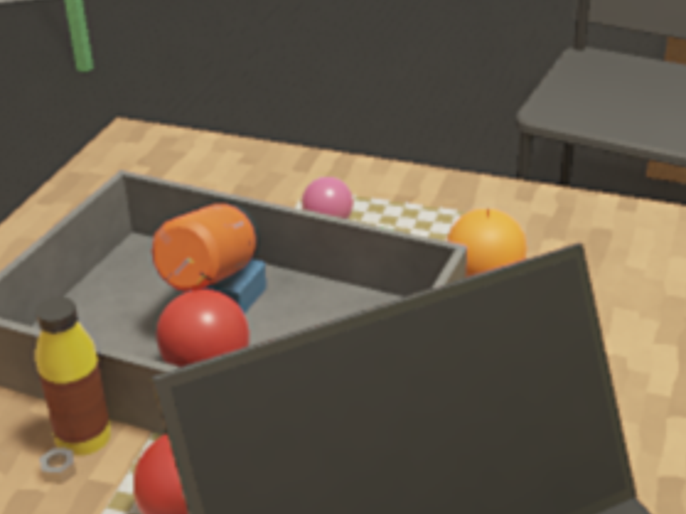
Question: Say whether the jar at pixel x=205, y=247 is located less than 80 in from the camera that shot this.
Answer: Yes.

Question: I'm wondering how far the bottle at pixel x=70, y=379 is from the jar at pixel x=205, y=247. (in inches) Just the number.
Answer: 6.6

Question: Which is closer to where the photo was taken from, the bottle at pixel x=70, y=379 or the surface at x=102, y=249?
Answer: bottle at pixel x=70, y=379

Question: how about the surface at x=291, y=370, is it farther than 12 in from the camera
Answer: Yes.

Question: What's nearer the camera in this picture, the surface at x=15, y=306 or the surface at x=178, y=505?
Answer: surface at x=178, y=505

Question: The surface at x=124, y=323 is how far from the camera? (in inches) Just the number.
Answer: 41.7

